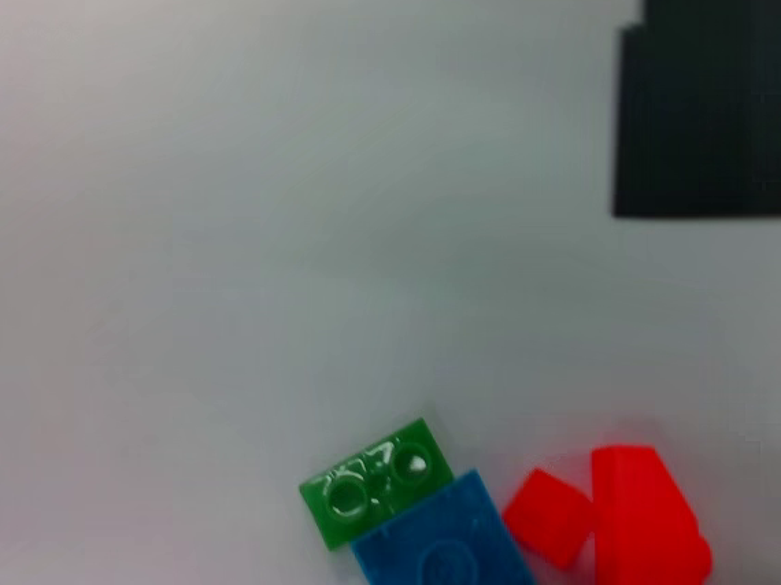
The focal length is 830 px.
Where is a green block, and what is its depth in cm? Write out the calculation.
Position in the image: (374, 495)
Opposite edges: (314, 519), (439, 449)
Span in pixels = sqrt((439 - 314)^2 + (519 - 449)^2) = 143 px
Physical span ≈ 3.2 cm
Distance = focal length * physical span / span in pixels = 830 * 3.2 / 143 = 18.6 cm
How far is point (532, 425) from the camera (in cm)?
20.1
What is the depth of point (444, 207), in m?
0.212
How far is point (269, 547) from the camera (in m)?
0.186
